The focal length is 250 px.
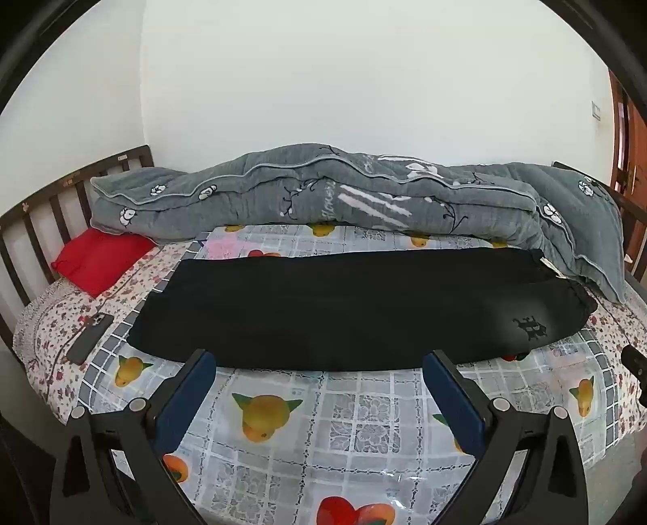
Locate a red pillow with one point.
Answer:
(97, 259)

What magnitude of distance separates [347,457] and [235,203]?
2.189ft

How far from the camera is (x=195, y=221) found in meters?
0.65

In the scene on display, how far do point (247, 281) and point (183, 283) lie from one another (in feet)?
0.48

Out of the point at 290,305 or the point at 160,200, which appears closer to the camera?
the point at 290,305

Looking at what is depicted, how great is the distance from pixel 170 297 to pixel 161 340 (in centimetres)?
9.6

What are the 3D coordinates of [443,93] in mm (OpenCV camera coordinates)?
(418, -635, 583)

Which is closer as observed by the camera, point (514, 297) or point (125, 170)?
point (514, 297)

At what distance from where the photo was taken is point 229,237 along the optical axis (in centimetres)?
62.1

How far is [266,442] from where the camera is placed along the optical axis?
0.23 meters

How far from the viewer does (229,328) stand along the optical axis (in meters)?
0.36

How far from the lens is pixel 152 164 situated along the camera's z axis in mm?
899

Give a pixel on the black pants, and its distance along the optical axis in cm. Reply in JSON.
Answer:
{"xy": [344, 307], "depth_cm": 37.9}

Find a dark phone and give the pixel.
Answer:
(90, 337)

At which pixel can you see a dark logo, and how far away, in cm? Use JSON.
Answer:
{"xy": [530, 327], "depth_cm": 30.2}

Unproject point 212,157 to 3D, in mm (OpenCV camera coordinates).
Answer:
(-439, -510, 868)

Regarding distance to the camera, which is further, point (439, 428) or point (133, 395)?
point (133, 395)

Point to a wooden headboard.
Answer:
(61, 219)

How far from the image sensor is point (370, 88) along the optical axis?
63.6 centimetres

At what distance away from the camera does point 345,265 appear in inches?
19.94

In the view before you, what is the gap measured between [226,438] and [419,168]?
716 millimetres

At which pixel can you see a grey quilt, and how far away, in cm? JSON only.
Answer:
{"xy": [324, 190], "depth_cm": 58.9}

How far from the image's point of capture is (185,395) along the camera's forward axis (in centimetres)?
7.4
